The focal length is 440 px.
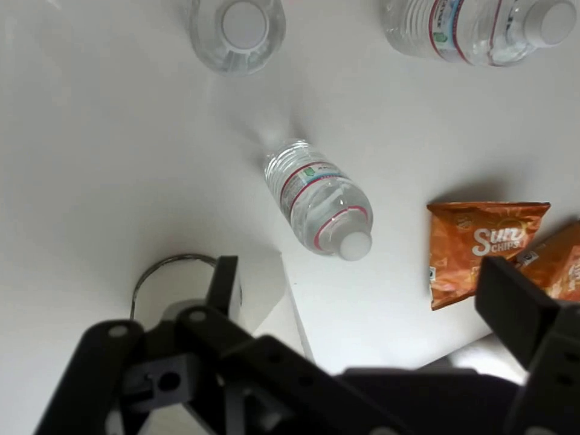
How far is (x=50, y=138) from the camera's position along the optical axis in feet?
1.37

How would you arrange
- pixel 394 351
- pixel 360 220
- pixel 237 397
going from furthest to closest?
pixel 394 351
pixel 360 220
pixel 237 397

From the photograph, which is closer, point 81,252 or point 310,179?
point 310,179

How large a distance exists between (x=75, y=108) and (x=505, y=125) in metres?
0.47

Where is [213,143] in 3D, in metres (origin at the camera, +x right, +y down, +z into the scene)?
(-0.079, -0.077, 0.457)

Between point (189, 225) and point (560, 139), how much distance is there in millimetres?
459

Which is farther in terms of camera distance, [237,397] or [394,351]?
[394,351]

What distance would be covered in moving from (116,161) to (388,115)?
291 millimetres

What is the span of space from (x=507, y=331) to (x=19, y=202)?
17.87 inches

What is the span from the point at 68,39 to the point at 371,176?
334 mm

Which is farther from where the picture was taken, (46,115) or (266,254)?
(266,254)

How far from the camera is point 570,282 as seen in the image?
626 millimetres

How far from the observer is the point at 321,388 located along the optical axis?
0.269 feet

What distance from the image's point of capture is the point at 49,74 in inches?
15.58

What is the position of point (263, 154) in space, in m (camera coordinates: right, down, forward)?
(-0.029, -0.068, 0.474)

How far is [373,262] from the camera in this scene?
568 mm

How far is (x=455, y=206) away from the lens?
0.53 meters

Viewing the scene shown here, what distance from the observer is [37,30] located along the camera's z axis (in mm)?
380

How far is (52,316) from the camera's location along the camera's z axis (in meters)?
0.50

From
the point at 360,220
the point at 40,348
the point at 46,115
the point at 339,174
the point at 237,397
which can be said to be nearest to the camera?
the point at 237,397

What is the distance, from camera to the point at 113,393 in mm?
86

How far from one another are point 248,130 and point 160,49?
0.11 metres

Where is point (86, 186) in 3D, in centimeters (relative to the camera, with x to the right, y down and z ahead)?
(-20.8, -3.1, 44.6)
